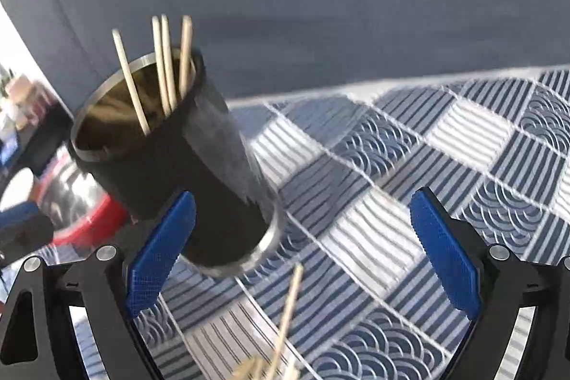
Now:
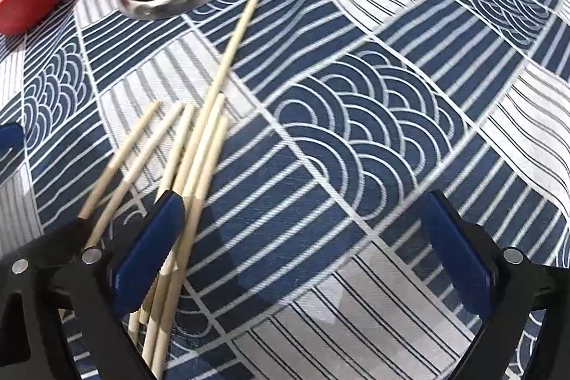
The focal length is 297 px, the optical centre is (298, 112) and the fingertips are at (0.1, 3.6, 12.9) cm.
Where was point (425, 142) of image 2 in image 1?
[412, 373]
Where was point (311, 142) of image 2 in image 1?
out of view
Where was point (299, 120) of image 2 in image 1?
[330, 369]
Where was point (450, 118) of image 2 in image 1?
[432, 355]
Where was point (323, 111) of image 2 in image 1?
[345, 363]
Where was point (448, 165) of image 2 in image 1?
out of view
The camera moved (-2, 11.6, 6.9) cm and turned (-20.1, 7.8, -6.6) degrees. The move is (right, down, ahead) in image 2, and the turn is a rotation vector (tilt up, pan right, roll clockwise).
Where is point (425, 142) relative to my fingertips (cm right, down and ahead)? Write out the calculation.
Match in image 1: (412, 373)
Lens distortion: too large to triangulate
Estimated depth: about 12.7 cm
Right of the camera: about 5.8 cm
Down from the camera: about 1.4 cm
From the fingertips = (right, down, depth) - fingertips = (5.8, 1.4, 12.7) - (0.1, 3.6, 12.9) = (5.7, -2.2, -0.2) cm
Would closing now pinch that exact spot? no
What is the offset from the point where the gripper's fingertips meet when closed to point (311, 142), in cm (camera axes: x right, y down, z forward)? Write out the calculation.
Match in image 1: out of view, so can't triangulate
Estimated depth: about 13.0 cm
Right of the camera = (x - centre x) * depth / focal length = (311 - 298) * 13.0 / 297 = 0.6 cm
Down from the camera = (y - centre y) * depth / focal length = (142 - 112) * 13.0 / 297 = 1.3 cm
From the fingertips = (right, down, depth) - fingertips = (0.6, 1.3, 13.0) - (0.1, 3.6, 12.9) = (0.5, -2.3, 0.1) cm
Would closing now pinch that exact spot? no
